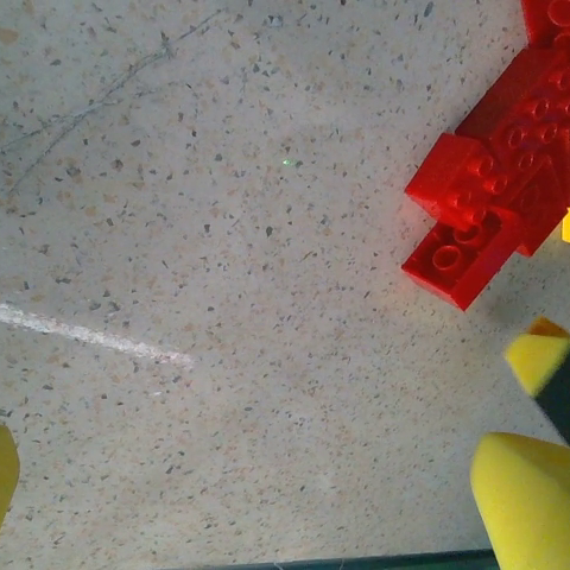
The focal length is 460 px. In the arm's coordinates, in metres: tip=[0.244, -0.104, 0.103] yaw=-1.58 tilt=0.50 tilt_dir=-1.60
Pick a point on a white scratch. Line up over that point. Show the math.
White scratch: at (23, 315)
Where the gripper would land: (118, 273)
Gap right in the image ≈ -0.034 m
Gap up in the image ≈ -0.008 m
Image right, in the arm's axes = (cos(yaw), sin(yaw)) = (cos(-1.58), sin(-1.58)) = (-0.009, -1.000)
Image up, in the arm's axes = (-sin(yaw), cos(yaw)) = (1.000, -0.009)
Move = gap right × image right + gap up × image up = -0.034 × (-0.009, -1.000) + (-0.008) × (1.000, -0.009) = (-0.008, 0.034) m
Target = tip + move = (0.244, -0.104) + (-0.008, 0.034) = (0.236, -0.070) m
Length of the move = √((-0.008)² + 0.034²) = 0.035 m
Lined up already (within 0.02 m)? 0.035 ≥ 0.02, so no
